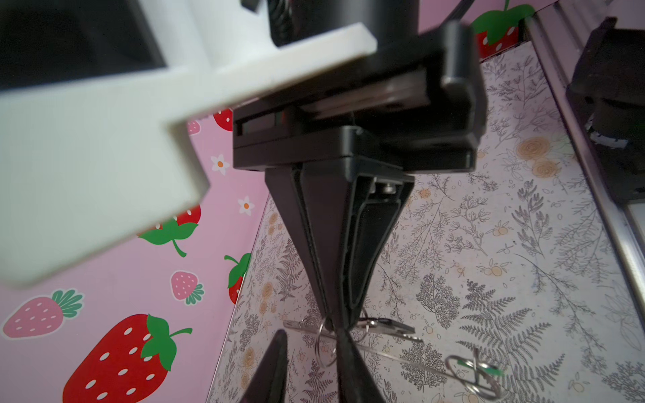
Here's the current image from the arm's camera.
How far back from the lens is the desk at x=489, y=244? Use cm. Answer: 33.5
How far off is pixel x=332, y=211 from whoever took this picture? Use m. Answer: 0.081
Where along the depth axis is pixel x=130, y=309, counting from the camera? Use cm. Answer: 50.3
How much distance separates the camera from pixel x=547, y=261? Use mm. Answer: 289
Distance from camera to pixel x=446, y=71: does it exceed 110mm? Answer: no
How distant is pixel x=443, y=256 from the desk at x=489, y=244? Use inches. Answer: 2.5
